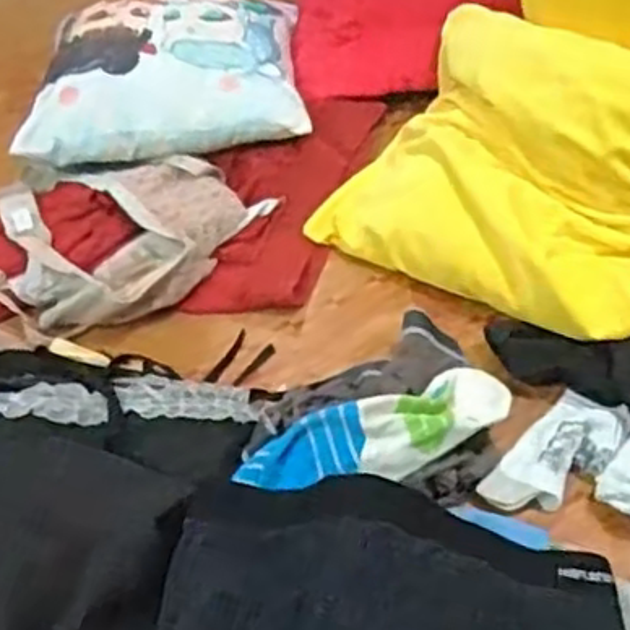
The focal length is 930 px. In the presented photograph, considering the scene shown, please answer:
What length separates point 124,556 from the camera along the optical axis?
0.649 m

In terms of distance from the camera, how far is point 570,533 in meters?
0.709

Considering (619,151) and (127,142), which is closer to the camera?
(619,151)

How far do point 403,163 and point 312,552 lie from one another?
1.436 ft

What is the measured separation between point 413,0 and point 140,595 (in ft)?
2.388

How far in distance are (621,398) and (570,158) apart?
0.215m

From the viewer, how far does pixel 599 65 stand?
0.802m

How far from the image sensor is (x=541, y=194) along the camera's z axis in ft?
2.693

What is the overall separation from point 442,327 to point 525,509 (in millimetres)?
194

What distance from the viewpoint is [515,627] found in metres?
0.582

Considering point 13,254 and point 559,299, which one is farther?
point 13,254

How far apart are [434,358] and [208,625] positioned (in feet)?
0.936

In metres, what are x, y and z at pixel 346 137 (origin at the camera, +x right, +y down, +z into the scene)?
(0.035, -0.191, 1.016)

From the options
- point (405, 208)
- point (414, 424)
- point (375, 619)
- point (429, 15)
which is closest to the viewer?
point (375, 619)

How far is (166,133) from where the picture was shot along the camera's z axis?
0.950m

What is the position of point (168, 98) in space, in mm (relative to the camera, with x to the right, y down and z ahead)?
(-147, -217, 952)

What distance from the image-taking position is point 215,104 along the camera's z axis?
948 millimetres

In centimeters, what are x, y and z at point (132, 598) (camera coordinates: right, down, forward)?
(-12.5, 19.4, 63.4)

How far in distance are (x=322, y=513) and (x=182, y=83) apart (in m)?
0.513

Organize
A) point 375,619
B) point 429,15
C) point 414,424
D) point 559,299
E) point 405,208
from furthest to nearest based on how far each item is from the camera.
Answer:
point 429,15 → point 405,208 → point 559,299 → point 414,424 → point 375,619

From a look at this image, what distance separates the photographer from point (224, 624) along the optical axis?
61.6 centimetres

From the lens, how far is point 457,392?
0.732 m

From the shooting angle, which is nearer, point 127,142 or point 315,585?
point 315,585
